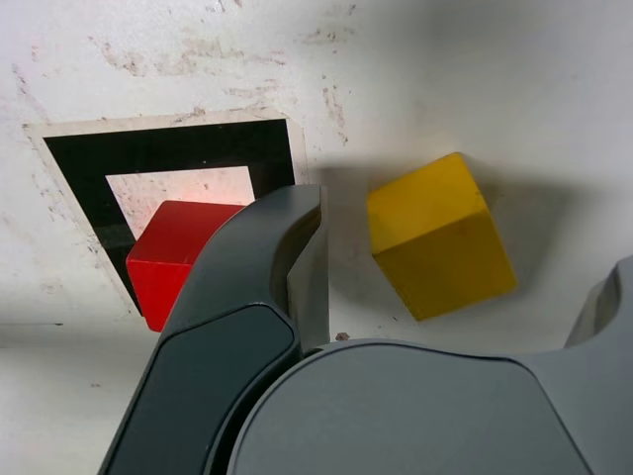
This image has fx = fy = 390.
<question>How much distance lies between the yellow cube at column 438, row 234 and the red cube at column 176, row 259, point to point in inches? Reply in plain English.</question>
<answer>Estimated: 3.7 inches.</answer>
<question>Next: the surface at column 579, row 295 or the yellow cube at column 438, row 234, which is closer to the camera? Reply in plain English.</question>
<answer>The yellow cube at column 438, row 234 is the nearer one.</answer>
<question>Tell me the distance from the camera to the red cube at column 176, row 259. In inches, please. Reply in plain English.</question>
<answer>About 5.5 inches.</answer>
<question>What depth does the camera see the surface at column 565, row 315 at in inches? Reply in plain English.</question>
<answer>Looks like 8.1 inches.</answer>
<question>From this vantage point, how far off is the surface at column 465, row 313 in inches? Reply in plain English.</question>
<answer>That's 8.2 inches.</answer>
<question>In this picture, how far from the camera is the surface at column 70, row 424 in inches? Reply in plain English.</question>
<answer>Roughly 12.0 inches from the viewpoint.</answer>
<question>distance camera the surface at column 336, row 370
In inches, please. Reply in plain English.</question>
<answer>Close to 2.4 inches.</answer>
